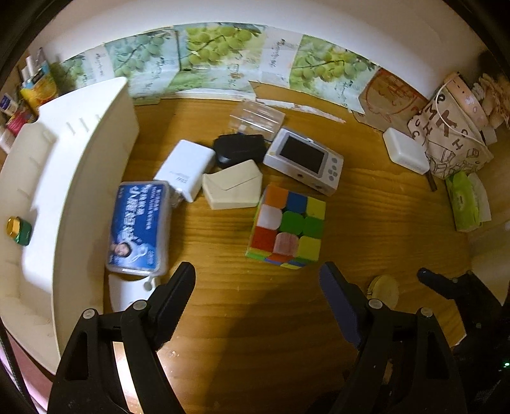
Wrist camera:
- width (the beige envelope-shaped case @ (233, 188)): 5.8 cm
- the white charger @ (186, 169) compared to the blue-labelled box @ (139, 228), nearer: the blue-labelled box
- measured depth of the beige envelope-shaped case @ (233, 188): 18.8 cm
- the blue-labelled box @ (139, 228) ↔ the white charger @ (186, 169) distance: 7.5 cm
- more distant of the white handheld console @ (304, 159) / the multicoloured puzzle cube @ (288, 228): the white handheld console
